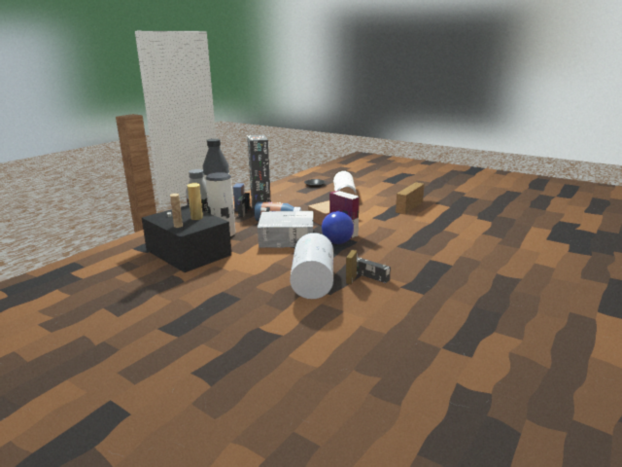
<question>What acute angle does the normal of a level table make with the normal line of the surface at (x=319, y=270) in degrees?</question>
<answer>90</answer>
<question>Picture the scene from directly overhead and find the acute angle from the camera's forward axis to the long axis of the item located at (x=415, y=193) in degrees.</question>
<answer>34</answer>
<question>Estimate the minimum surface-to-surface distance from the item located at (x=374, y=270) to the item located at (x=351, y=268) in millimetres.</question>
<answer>7</answer>
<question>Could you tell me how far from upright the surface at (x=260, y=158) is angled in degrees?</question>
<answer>0</answer>
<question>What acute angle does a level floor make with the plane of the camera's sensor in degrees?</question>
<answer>68</answer>
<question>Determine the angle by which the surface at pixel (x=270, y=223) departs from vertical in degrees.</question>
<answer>88</answer>
